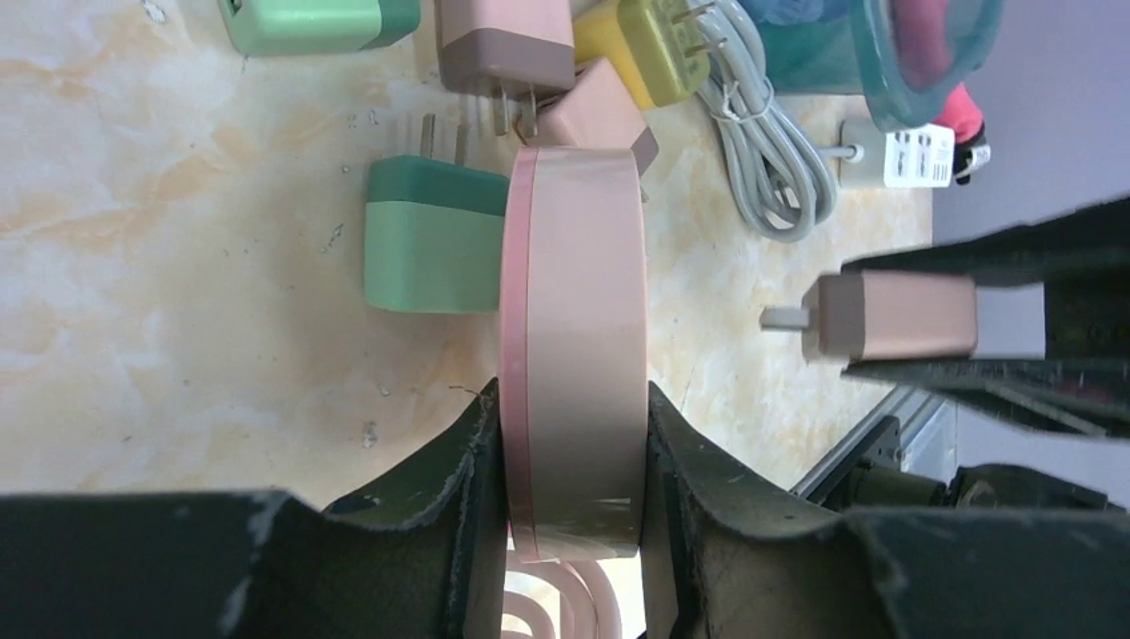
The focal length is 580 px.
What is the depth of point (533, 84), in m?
0.20
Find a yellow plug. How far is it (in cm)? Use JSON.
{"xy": [633, 32], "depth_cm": 20.6}
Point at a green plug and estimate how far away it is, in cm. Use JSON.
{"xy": [276, 27], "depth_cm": 14.1}
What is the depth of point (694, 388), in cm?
31.3
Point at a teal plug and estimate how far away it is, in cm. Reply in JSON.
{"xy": [437, 200], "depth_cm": 17.0}
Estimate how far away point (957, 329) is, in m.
0.17
